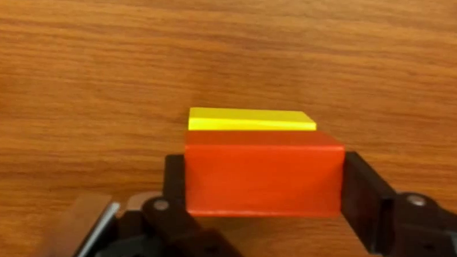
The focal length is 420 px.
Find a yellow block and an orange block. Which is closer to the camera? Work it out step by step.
Yellow block: at (251, 120), depth ≈ 20.0 cm
Orange block: at (264, 174), depth ≈ 16.0 cm
Comparison: 16.0 < 20.0
Closer to the camera: orange block
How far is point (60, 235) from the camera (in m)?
0.109
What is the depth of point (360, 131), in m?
0.230
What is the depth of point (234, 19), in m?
0.218
